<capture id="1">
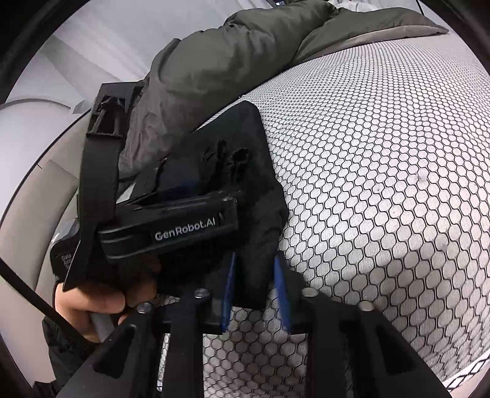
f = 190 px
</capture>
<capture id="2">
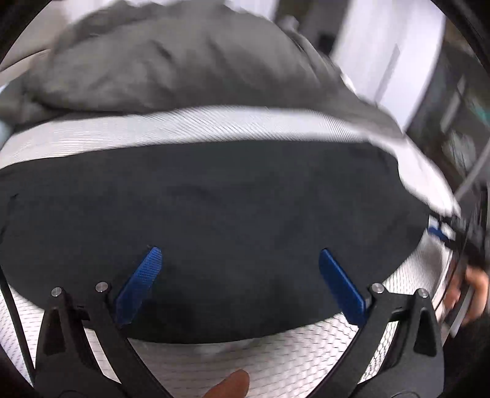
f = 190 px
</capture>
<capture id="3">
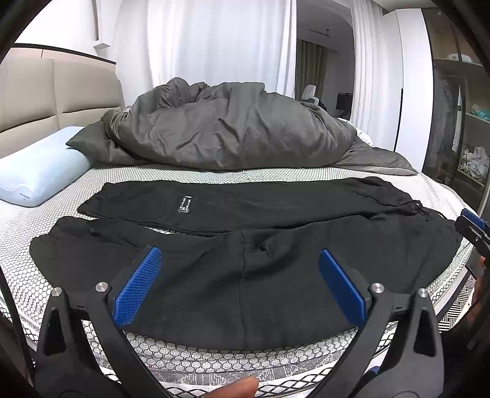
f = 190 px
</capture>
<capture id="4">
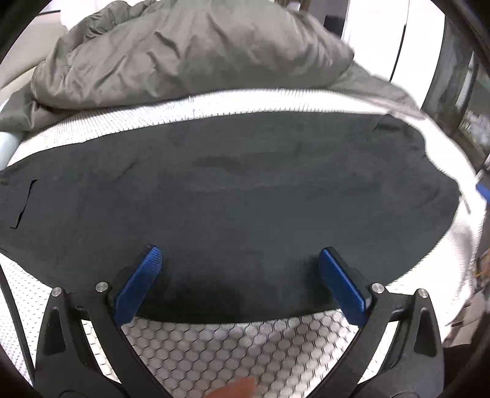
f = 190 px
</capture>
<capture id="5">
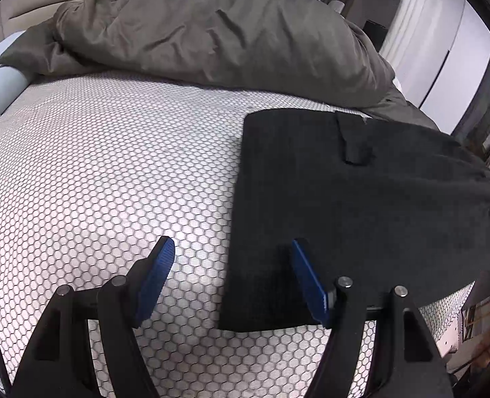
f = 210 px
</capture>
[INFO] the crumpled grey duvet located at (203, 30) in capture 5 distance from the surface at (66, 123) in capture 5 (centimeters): 33.9
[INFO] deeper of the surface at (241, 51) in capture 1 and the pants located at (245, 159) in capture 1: surface at (241, 51) in capture 1
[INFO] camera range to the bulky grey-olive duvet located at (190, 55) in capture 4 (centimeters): 31.6
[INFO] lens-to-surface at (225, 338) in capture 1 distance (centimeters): 10.5
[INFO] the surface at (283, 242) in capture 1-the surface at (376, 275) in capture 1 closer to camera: surface at (376, 275) in capture 1
